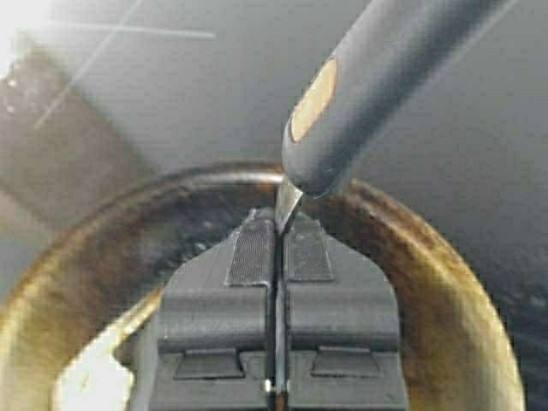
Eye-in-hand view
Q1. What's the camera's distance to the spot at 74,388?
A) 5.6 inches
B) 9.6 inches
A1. B)

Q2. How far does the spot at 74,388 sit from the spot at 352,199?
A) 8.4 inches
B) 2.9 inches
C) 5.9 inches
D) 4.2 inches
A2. C)

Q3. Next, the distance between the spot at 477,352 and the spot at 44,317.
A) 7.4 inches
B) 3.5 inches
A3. A)

